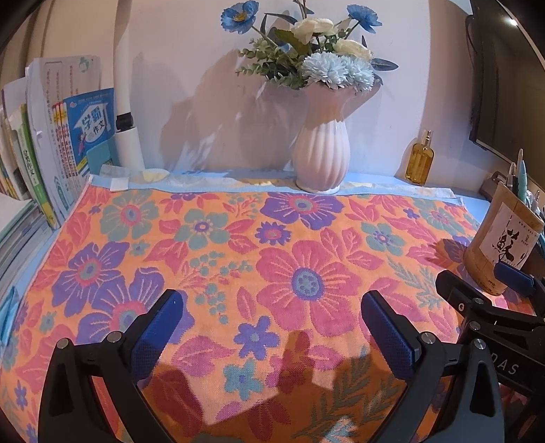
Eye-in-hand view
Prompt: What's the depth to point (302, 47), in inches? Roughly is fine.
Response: Roughly 9 in.

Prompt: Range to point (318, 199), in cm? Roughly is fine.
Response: Roughly 31 cm.

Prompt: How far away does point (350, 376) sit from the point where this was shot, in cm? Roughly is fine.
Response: Roughly 11 cm.

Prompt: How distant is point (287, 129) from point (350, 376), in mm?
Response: Roughly 396 mm.

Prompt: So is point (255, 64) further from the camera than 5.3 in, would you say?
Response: Yes.

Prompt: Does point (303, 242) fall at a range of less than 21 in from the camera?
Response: Yes.

